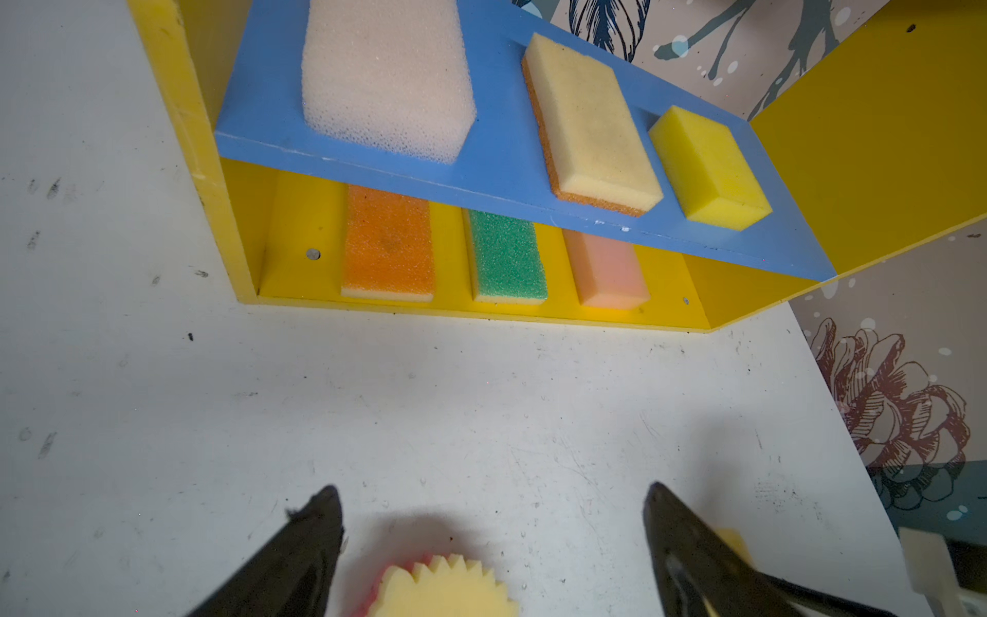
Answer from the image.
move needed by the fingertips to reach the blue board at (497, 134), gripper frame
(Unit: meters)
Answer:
0.006 meters to the right, 0.078 meters up and 0.162 meters forward
